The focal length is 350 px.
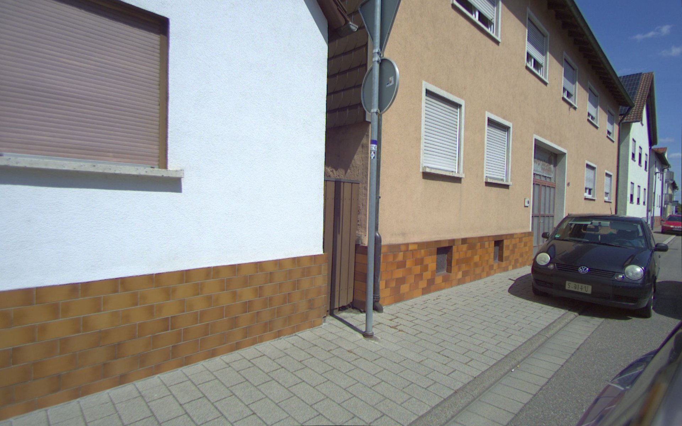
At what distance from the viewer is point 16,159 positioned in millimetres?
2220

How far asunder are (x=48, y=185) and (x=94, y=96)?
2.33 feet

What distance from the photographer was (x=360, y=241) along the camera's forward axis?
14.9ft

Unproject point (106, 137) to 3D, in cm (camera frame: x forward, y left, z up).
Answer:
(270, 176, 52)

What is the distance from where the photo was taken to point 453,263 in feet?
20.9

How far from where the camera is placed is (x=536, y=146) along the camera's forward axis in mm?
10293

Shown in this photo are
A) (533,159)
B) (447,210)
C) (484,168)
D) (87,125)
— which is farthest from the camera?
(533,159)

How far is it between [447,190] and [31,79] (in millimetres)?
5631

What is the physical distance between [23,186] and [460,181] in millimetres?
6155

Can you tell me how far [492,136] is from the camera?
7735 millimetres

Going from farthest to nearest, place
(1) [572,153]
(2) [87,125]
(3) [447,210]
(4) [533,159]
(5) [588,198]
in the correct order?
(5) [588,198] → (1) [572,153] → (4) [533,159] → (3) [447,210] → (2) [87,125]

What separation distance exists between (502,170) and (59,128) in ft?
26.4

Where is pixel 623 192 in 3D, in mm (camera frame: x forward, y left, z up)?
(21760, -17731, 964)

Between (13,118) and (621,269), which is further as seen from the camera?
(621,269)

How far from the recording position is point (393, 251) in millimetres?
5084

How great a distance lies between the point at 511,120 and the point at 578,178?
256 inches

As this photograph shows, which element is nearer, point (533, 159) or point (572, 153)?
point (533, 159)

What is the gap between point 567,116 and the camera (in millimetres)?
11483

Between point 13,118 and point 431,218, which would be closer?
point 13,118

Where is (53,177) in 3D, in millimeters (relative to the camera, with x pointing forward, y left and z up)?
(2425, 1949, 206)

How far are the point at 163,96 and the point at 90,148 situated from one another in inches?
27.4

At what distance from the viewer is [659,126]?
93.7ft

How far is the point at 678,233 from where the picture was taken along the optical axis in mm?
24405
